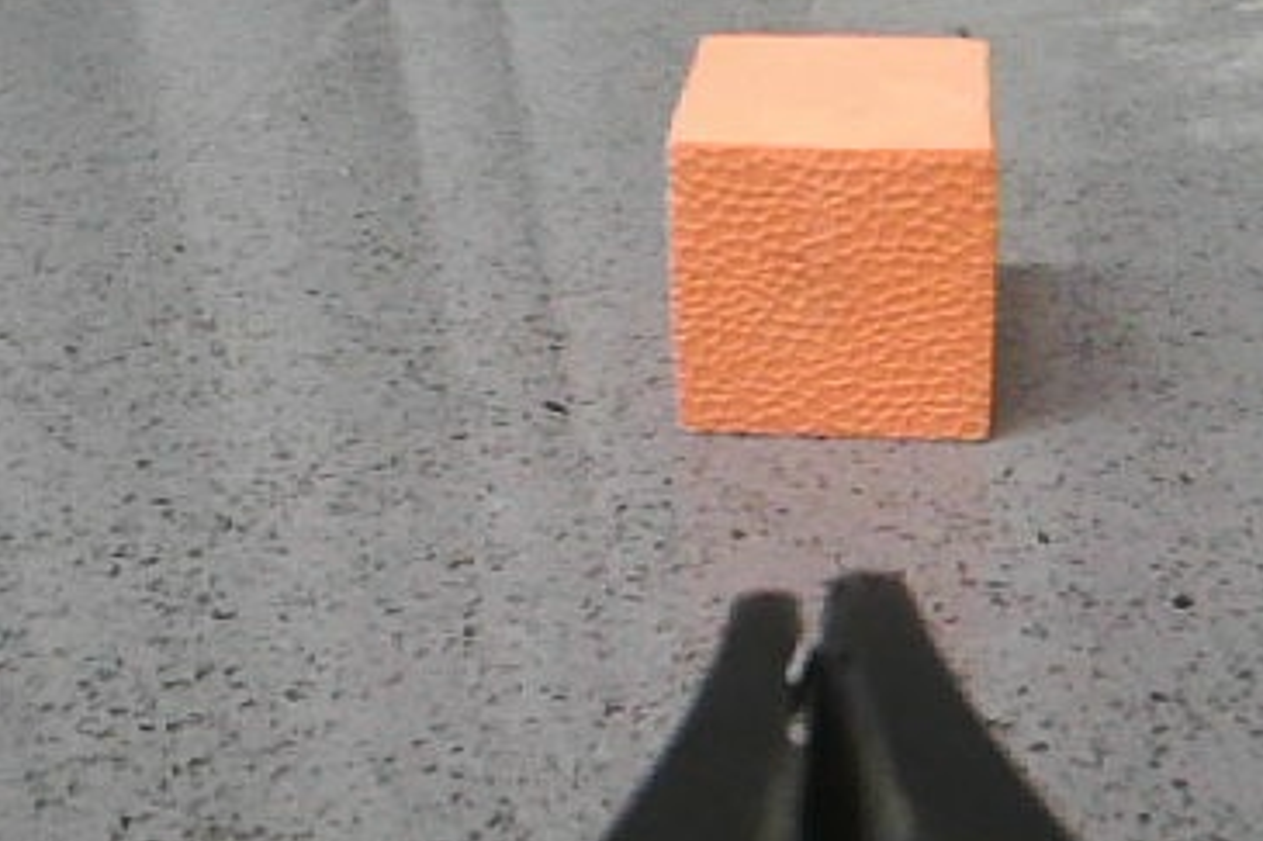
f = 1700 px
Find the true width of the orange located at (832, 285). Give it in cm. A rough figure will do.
6
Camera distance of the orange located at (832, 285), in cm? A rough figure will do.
31
